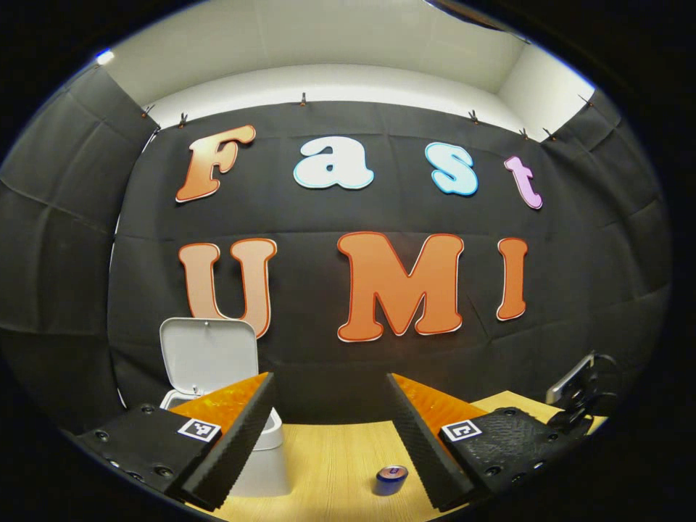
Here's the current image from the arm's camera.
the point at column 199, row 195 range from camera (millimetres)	646
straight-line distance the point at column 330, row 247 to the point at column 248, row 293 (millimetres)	266
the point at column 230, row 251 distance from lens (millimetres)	608
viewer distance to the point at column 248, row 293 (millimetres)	581
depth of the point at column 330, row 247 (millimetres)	623
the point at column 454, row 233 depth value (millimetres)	681
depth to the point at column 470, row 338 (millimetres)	651
